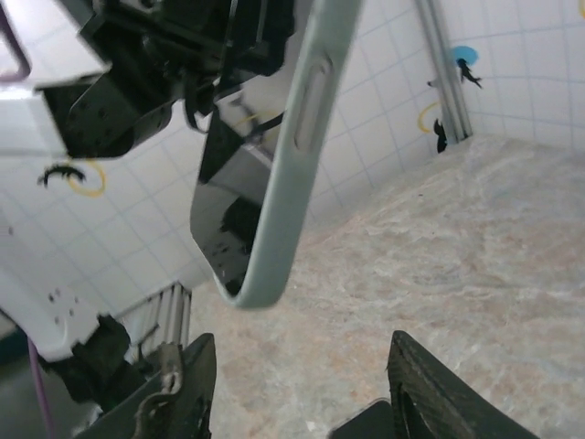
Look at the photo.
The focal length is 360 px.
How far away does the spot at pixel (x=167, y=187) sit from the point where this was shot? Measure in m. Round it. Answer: 0.73 m
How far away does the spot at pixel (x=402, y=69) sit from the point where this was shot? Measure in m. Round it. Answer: 0.76 m
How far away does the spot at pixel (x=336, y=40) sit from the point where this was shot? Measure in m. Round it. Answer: 0.07 m
